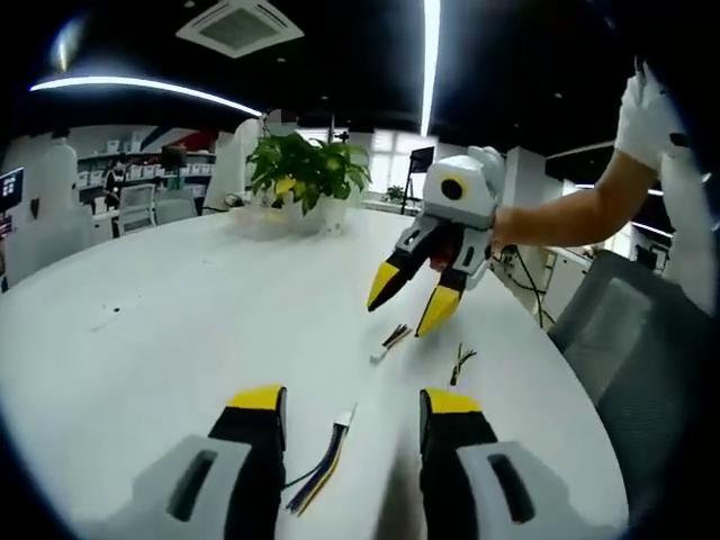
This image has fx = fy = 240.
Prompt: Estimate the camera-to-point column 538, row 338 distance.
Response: 26.5 centimetres

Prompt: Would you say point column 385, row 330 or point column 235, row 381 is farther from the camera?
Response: Point column 385, row 330

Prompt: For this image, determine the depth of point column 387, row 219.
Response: 128.8 centimetres

